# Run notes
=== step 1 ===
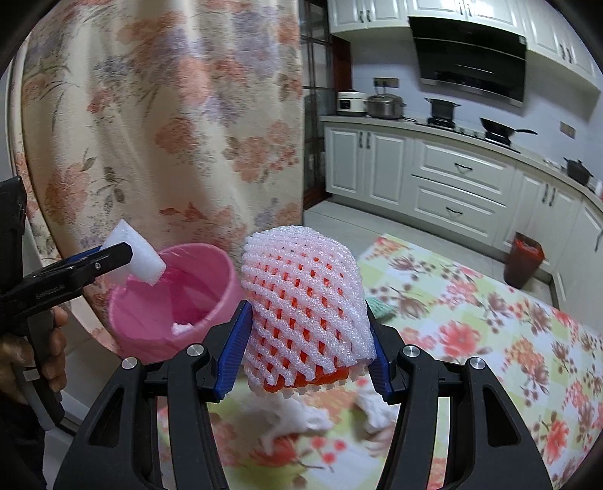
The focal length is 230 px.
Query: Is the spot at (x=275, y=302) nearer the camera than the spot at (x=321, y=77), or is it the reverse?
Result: the spot at (x=275, y=302)
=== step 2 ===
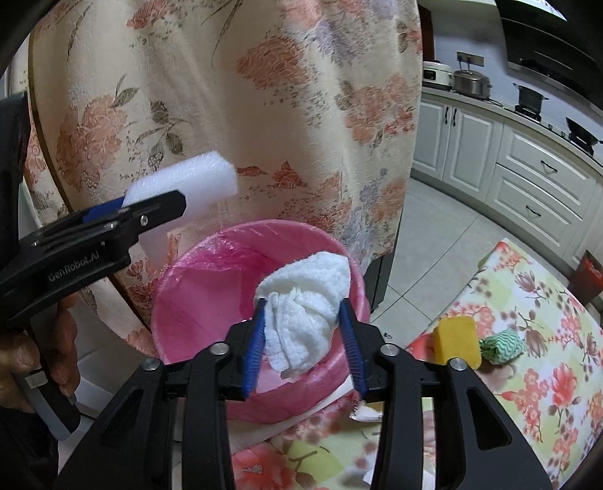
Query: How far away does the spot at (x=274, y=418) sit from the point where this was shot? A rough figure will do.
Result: 8 inches
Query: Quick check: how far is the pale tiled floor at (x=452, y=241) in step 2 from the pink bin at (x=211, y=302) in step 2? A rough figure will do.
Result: 52 inches
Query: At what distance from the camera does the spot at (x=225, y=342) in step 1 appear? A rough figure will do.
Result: 3 inches
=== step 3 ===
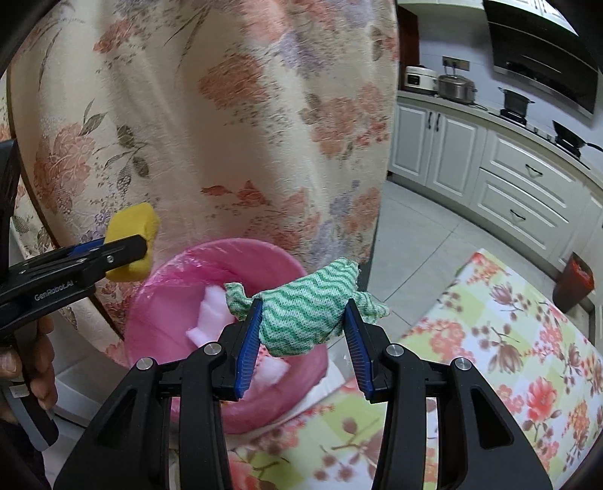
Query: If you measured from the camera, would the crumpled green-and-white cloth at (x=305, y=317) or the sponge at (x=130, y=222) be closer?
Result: the crumpled green-and-white cloth
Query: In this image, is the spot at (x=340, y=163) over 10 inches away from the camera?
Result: yes
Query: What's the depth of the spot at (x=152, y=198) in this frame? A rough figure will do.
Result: 10 inches
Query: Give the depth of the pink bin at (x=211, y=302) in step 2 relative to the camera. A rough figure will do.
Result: 13 inches
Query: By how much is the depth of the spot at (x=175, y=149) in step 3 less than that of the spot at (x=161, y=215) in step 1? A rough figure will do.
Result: 6 inches
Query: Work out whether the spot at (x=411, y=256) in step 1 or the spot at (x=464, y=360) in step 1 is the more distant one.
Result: the spot at (x=411, y=256) in step 1
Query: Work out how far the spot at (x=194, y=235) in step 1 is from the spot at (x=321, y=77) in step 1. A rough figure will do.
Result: 82 inches
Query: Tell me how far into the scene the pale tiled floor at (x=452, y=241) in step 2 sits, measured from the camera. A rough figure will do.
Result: 46 inches
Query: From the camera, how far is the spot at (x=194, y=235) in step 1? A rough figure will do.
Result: 18 inches
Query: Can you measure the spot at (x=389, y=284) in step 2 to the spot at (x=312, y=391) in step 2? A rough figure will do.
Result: 38 inches
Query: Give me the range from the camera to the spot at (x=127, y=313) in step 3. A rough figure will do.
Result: 9 inches
